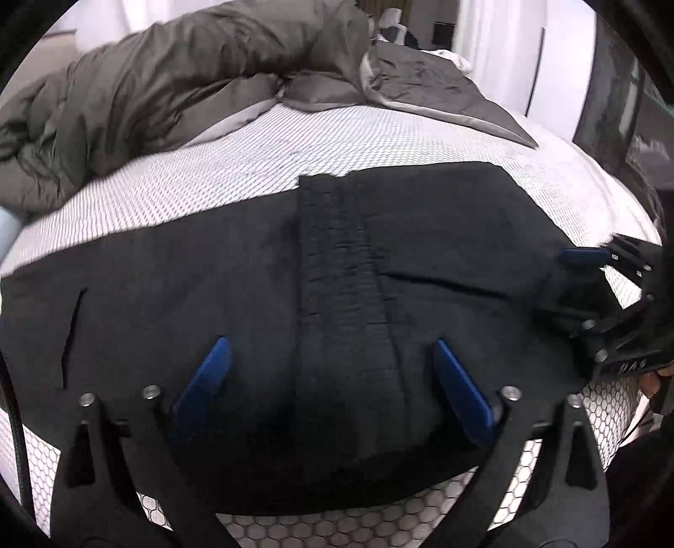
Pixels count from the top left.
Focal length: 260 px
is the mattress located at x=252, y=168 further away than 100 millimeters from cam Yes.
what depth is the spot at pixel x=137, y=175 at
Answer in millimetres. 313 millimeters.
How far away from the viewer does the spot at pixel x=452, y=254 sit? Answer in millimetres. 175 millimeters.
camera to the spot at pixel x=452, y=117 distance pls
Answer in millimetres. 465 millimeters.
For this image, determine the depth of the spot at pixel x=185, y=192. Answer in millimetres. 270 millimeters.
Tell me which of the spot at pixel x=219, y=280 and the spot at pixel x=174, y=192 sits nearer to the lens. The spot at pixel x=219, y=280.
